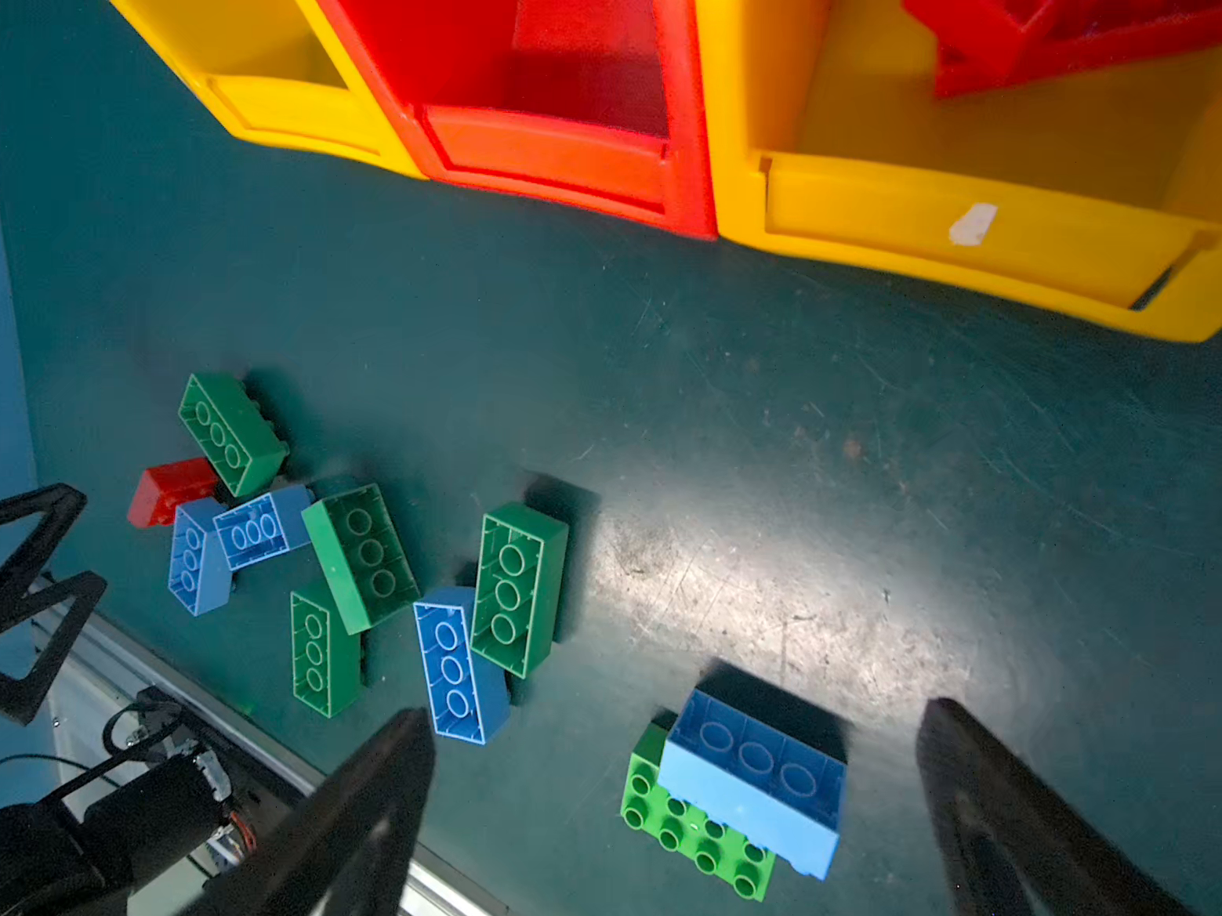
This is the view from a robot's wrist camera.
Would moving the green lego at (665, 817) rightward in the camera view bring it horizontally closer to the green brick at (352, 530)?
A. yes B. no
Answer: B
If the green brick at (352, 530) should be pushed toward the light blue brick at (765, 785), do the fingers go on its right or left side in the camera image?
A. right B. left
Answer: B
